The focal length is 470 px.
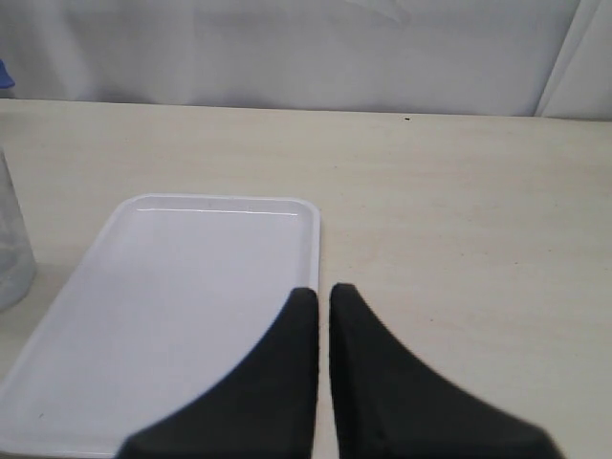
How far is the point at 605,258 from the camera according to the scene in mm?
417

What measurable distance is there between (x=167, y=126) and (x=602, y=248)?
0.515 m

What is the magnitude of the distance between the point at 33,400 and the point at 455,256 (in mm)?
334

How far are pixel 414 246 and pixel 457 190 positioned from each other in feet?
0.374

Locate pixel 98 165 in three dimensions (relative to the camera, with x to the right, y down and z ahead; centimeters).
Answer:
(-23.5, -5.1, 53.8)

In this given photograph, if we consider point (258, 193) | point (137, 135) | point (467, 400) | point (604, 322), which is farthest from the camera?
point (137, 135)

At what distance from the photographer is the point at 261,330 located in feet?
1.139

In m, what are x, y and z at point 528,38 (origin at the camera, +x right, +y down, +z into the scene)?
(0.283, -0.218, 0.603)

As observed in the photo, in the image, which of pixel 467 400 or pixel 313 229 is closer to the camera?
pixel 467 400

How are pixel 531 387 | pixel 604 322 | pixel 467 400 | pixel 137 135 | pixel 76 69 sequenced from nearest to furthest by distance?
1. pixel 467 400
2. pixel 531 387
3. pixel 604 322
4. pixel 137 135
5. pixel 76 69

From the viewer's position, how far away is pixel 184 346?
1.100 feet

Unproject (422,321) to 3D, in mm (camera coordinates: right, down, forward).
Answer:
(88, 83, 355)

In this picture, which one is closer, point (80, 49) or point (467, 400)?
point (467, 400)

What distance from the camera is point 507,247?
429 millimetres

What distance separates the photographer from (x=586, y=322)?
1.169ft

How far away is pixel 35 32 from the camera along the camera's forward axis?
26.72 inches

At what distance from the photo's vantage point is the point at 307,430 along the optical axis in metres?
0.058

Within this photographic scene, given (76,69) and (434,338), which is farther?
(76,69)

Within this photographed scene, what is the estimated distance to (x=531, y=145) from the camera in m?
0.594

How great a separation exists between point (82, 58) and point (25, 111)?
11.2cm

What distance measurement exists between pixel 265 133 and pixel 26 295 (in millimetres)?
342

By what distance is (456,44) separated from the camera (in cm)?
61.9

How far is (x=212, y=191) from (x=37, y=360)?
0.763 ft
